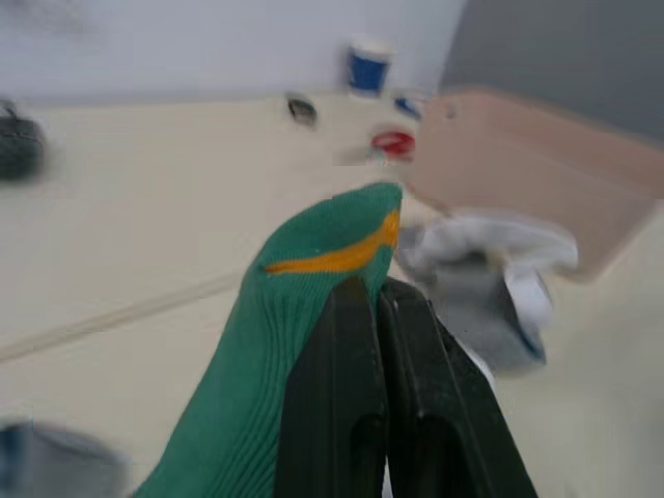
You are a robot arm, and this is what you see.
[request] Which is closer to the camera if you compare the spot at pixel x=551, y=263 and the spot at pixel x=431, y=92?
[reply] Checking the spot at pixel x=551, y=263 against the spot at pixel x=431, y=92, the one with less depth is the spot at pixel x=551, y=263.
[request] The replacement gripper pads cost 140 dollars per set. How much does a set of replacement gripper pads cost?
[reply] A set of replacement gripper pads costs 140 dollars.
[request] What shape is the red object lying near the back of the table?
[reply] Roughly a ring
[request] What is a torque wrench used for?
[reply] A torque wrench is used to tighten a bolt or nut to a chosen amount of turning force.
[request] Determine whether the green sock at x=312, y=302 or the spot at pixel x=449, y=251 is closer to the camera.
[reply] Of the green sock at x=312, y=302 and the spot at pixel x=449, y=251, the lower depth value goes to the green sock at x=312, y=302.
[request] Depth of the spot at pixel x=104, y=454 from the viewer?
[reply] Looking through the camera, the spot at pixel x=104, y=454 is about 20.1 centimeters away.
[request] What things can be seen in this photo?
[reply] There is a dark gripper, green ribbed fabric with an orange stripe, a pinkish bin, a blue and white cup, a red object, some grey and white fabric, and a few small blurry items on a pale table.
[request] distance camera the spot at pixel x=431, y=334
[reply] The spot at pixel x=431, y=334 lies at roughly 7.0 centimeters from the camera.
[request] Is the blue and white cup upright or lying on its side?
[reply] The cup is standing upright.
